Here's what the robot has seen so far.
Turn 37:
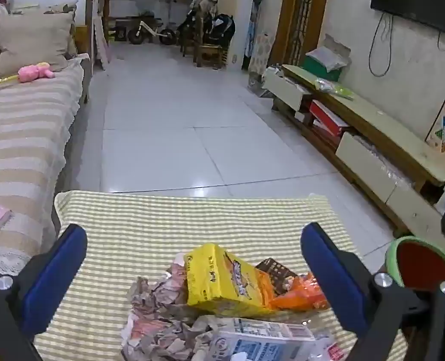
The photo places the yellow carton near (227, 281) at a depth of 0.23 meters.
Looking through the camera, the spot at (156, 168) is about 1.30 meters away.
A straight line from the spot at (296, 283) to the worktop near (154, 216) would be 0.26 meters long.
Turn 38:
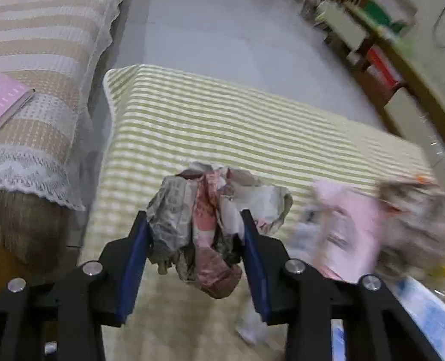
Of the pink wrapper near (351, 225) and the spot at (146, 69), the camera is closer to the pink wrapper near (351, 225).
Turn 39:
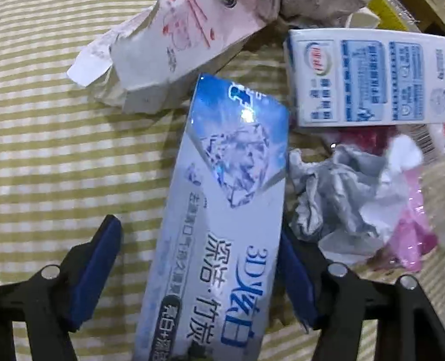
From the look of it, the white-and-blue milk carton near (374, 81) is 0.10 meters from the camera.
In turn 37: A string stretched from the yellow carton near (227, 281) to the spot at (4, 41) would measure 1.62 meters.
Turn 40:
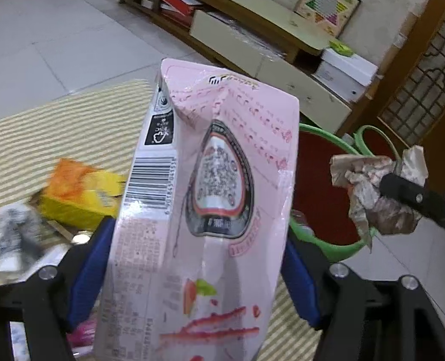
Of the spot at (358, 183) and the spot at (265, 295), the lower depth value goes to the spot at (265, 295).
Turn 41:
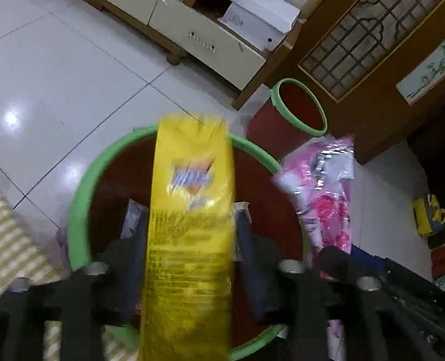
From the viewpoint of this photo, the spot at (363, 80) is 1.11 meters away.
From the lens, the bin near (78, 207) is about 0.18 meters away.
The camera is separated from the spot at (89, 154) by 0.69 meters.
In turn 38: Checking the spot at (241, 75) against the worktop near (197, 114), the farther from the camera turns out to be the spot at (241, 75).
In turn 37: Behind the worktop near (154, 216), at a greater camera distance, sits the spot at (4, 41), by 0.48 meters.
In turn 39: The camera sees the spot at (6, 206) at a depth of 0.10 meters.
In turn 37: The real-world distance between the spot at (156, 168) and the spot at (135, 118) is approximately 0.57 meters.
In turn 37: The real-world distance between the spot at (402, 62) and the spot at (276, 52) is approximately 1.52 meters.
